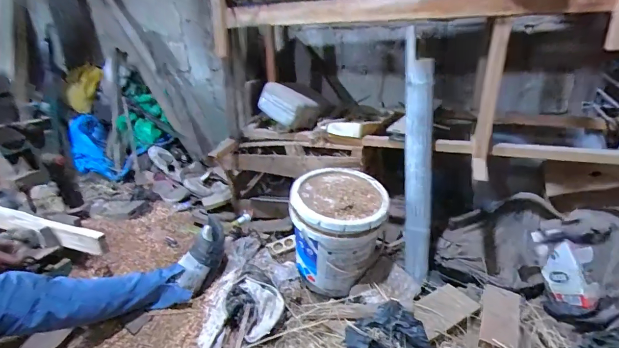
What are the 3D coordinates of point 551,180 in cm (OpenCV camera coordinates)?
(95.9, 2.6, 144.2)

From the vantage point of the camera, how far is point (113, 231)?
127.0 cm

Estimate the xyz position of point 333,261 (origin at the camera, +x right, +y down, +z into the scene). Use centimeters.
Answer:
(7.3, 26.2, 109.2)

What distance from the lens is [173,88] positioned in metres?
2.005

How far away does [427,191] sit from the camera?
1112 mm

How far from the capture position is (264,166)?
4.987 ft

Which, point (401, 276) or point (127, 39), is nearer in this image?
point (401, 276)

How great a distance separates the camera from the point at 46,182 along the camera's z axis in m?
1.225

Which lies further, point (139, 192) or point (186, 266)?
point (139, 192)

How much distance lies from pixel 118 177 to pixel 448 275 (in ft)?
5.194

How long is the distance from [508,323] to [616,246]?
1.210 ft

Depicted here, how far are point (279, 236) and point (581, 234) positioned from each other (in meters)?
0.950

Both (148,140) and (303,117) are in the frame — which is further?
(148,140)

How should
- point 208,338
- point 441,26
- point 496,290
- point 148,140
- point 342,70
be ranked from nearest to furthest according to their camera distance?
1. point 208,338
2. point 496,290
3. point 441,26
4. point 342,70
5. point 148,140

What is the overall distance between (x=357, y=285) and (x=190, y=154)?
126.2 cm

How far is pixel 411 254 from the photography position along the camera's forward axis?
45.14 inches

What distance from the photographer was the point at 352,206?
1081 millimetres

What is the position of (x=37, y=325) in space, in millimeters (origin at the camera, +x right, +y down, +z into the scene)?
(-715, 398, 955)

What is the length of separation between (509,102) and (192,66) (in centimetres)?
156.9

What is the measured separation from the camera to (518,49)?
1.379m

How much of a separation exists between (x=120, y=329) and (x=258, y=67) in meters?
1.117

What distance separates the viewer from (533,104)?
4.650 feet

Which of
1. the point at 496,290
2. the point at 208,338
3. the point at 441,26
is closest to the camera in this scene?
the point at 208,338
